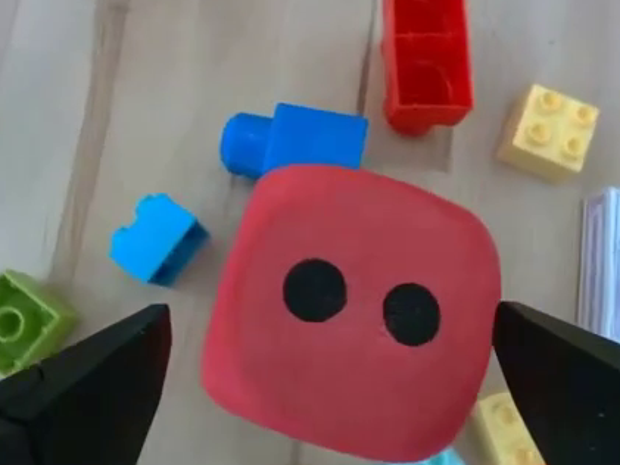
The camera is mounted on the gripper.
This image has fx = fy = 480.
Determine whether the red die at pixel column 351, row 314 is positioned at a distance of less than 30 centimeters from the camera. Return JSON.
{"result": true}
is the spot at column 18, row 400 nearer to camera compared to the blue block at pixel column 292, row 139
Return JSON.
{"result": true}
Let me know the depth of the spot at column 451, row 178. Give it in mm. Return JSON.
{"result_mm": 226}
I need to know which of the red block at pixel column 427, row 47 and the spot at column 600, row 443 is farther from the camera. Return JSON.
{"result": "red block at pixel column 427, row 47"}
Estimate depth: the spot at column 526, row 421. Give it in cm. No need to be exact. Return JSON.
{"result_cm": 10}
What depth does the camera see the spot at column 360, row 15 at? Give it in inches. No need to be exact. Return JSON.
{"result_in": 9}
